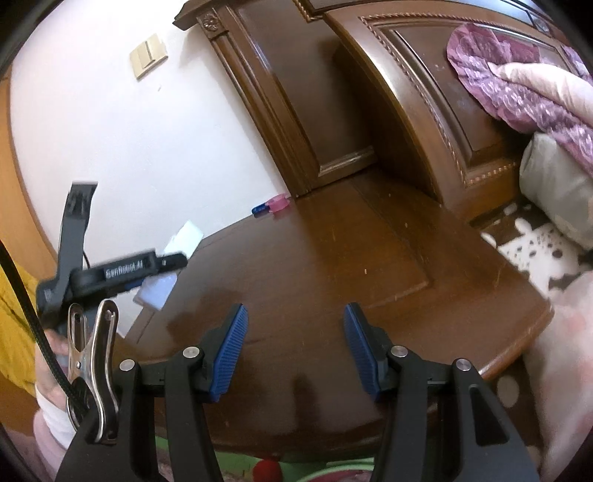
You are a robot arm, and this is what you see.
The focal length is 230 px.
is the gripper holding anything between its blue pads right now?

No, the space between the pads is empty.

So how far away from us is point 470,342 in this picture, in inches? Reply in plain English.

Its depth is about 3.4 inches.

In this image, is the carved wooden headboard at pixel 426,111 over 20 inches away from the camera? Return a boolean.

false

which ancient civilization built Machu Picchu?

Machu Picchu was built by the Inca in the 15th century.

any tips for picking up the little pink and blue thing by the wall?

Come in from the open side of the wooden surface and pinch it gently so it doesn't get knocked against the wall.

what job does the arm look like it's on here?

Wiping or clearing a wooden tabletop

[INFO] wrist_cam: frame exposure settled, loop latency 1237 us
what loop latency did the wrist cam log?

It logged a loop latency of 1237 us.

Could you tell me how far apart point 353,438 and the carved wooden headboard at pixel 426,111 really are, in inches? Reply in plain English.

The distance is about 11.7 inches.

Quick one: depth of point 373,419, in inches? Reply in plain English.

Around 3.2 inches.

